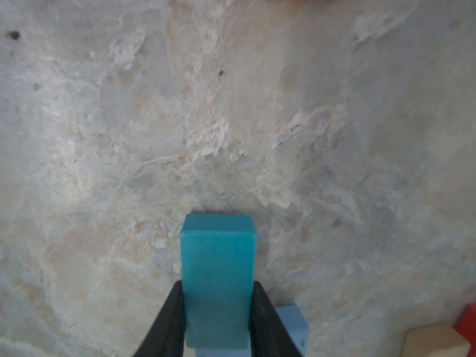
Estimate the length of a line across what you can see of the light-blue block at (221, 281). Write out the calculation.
Real span ≈ 2.9 cm
Edge pixels: (182, 281), (253, 281)
Apparent span = 253 − 182 = 71 px
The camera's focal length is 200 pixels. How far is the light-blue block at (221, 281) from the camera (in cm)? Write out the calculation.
Distance = focal length × real span ÷ apparent span = 200 × 2.9 ÷ 71 = 8.2 cm
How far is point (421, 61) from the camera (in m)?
0.081
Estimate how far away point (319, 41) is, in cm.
7.5
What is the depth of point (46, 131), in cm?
7.4
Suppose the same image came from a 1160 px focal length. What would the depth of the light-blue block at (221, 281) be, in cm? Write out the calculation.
Distance = focal length × real span ÷ apparent span = 1160 × 2.9 ÷ 71 = 47.4 cm
